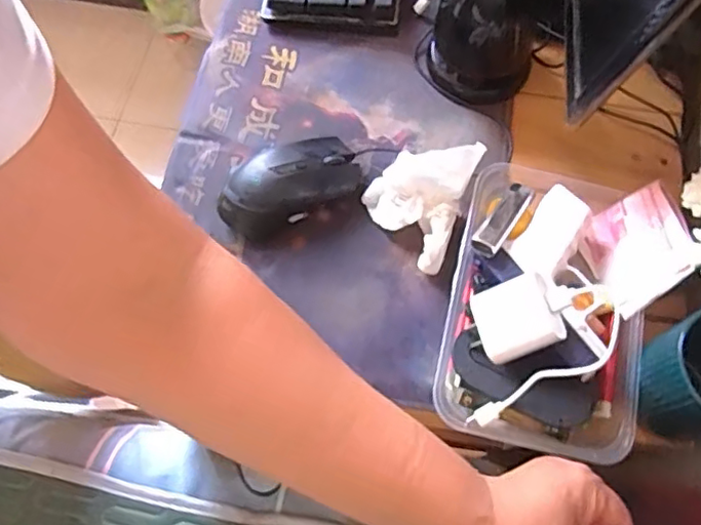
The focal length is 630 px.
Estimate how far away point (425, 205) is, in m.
0.46
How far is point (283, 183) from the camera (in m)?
0.50
